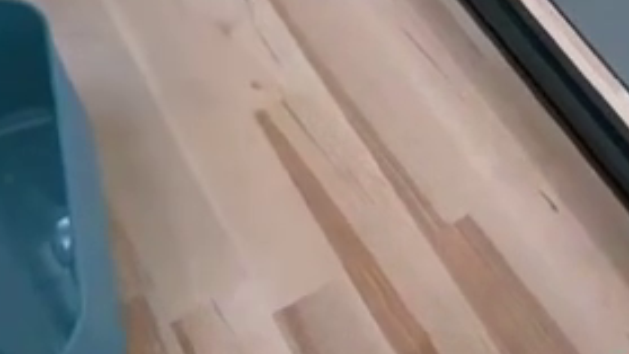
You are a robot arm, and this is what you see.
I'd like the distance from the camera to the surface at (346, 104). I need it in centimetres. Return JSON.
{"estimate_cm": 42.3}

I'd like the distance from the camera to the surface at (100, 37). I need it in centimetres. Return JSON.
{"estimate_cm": 47.3}

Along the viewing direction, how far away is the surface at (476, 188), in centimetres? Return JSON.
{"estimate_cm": 38.4}

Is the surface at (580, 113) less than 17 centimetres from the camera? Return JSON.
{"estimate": false}

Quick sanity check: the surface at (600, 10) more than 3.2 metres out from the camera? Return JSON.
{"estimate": false}

